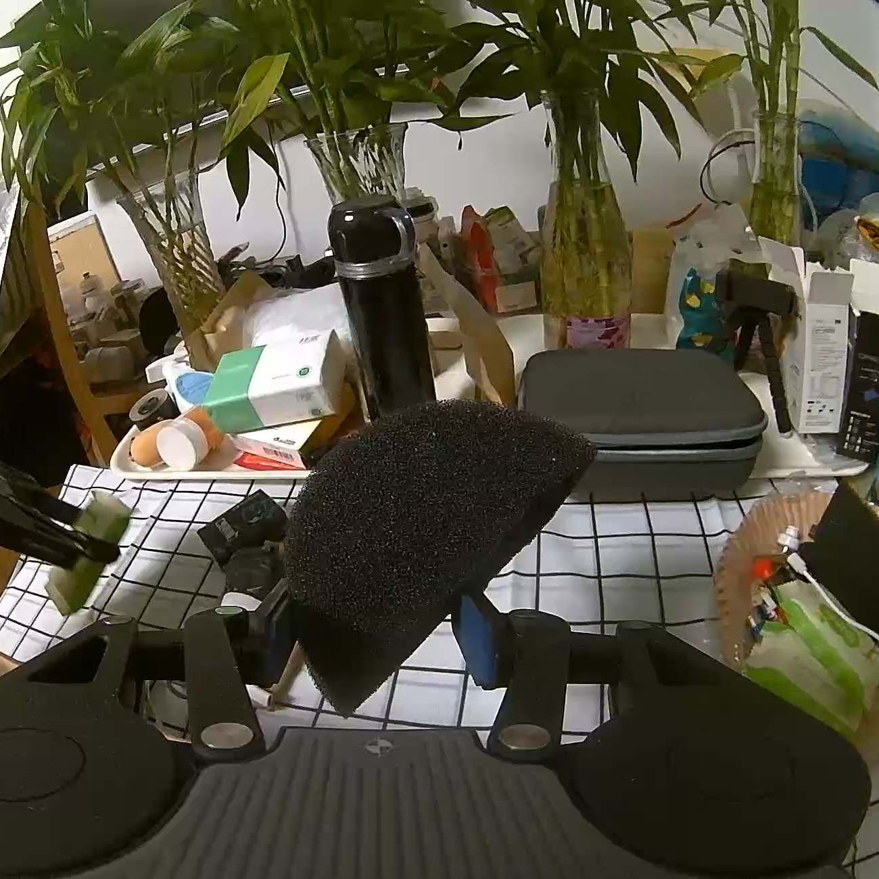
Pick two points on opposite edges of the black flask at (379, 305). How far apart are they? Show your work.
True span ≈ 6.2 cm
Opposite edges: (347, 312), (423, 298)
Span in the image = sqrt((423 - 347)^2 + (312 - 298)^2) = 77 px
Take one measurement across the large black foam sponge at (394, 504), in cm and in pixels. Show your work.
True span ≈ 4.6 cm
Opposite edges: (337, 444), (478, 593)
Span in the image = sqrt((478 - 337)^2 + (593 - 444)^2) = 205 px
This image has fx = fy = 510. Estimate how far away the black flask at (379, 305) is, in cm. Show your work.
Distance = focal length * true span / span in the image = 510 * 6.2 / 77 = 41.1 cm
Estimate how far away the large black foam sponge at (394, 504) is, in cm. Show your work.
Distance = focal length * true span / span in the image = 510 * 4.6 / 205 = 11.4 cm
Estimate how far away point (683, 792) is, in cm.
4.1
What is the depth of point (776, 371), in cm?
38.0
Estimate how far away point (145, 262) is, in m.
1.16
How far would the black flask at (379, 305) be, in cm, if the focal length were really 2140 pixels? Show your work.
Distance = focal length * true span / span in the image = 2140 * 6.2 / 77 = 172.3 cm
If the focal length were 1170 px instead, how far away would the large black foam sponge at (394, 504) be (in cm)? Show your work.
Distance = focal length * true span / span in the image = 1170 * 4.6 / 205 = 26.3 cm
